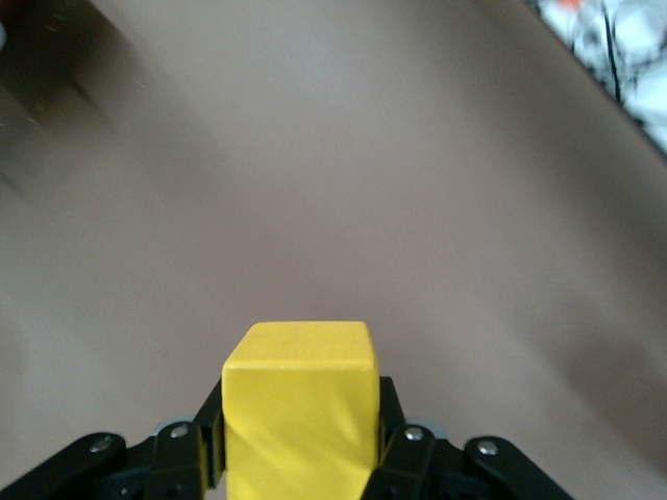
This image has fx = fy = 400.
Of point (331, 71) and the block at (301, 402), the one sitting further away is point (331, 71).
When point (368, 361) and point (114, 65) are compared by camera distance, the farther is point (114, 65).
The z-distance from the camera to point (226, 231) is 54.5 centimetres.
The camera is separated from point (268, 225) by 53.8 centimetres.
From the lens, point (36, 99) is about 54.5 centimetres away.
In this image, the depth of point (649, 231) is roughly 49.3 centimetres.
